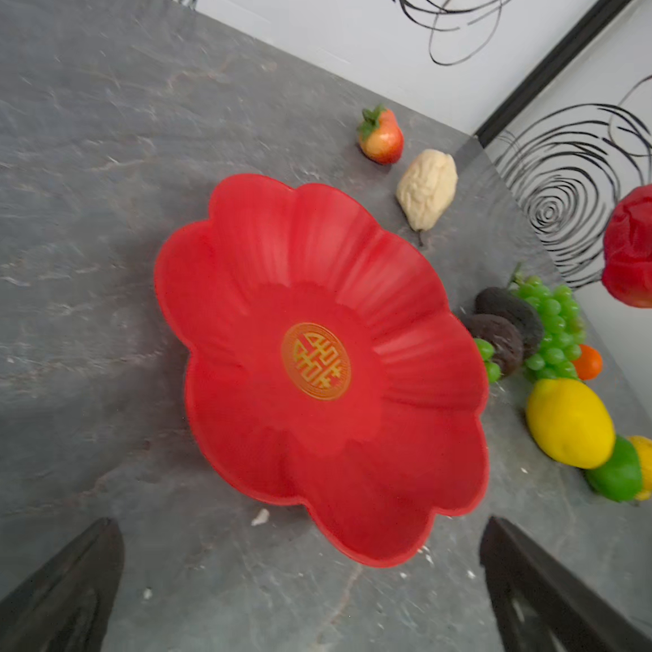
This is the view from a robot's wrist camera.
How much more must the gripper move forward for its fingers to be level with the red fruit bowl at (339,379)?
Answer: 18.0 cm
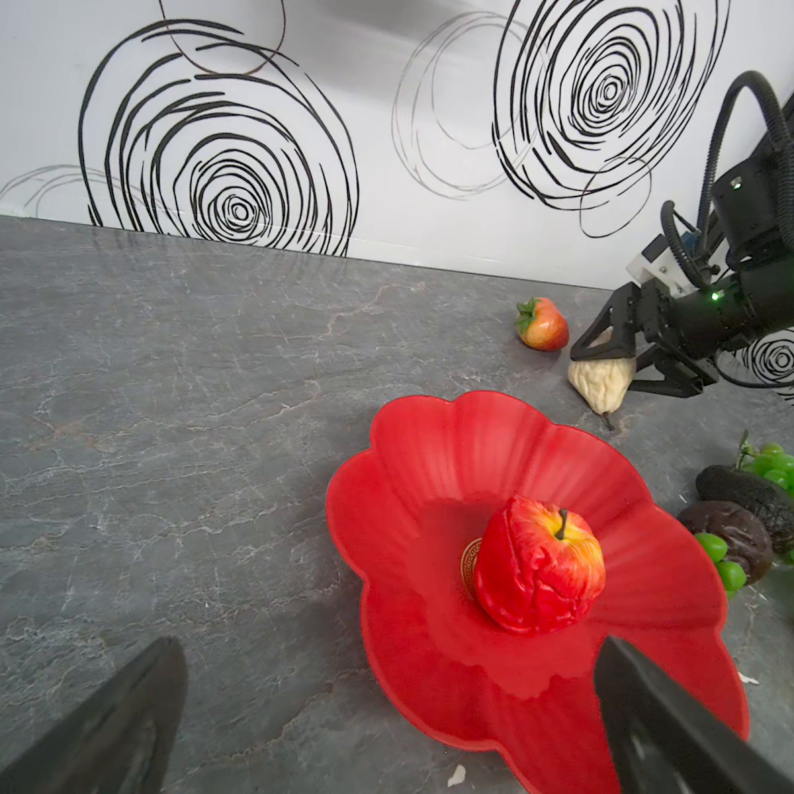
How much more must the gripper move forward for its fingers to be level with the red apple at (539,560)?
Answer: 11.9 cm
